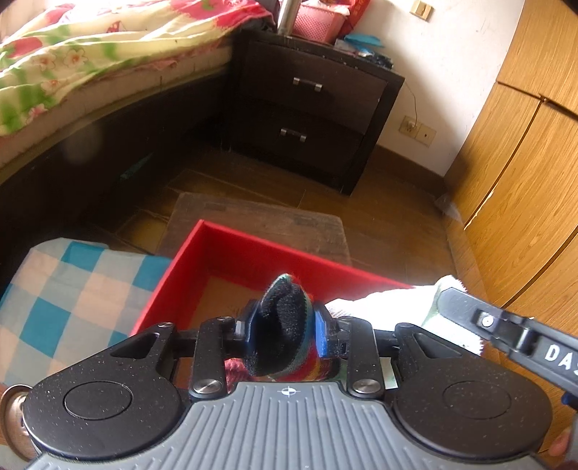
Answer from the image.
| point-to-point distance the spot at pixel (117, 221)–the red box @ (203, 259) (cm) | 52.9 |
| depth to the spot at pixel (193, 56) (cm) | 54.3 |
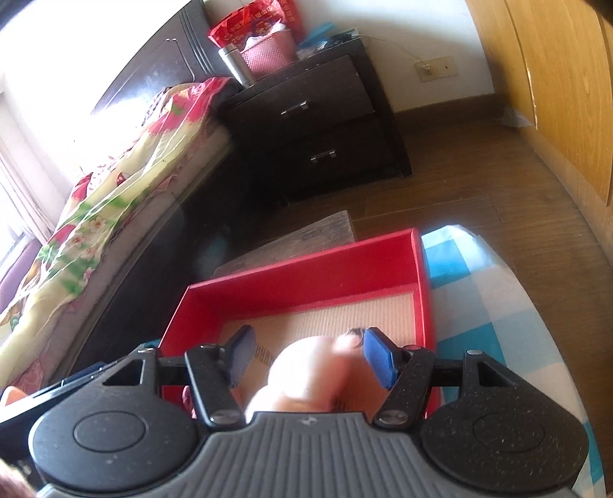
| point-to-point distance the box @ (307, 280)–the spot at pixel (447, 175) (cm) | 73.6 |
| depth to the spot at pixel (495, 320) (cm) | 20.1 |
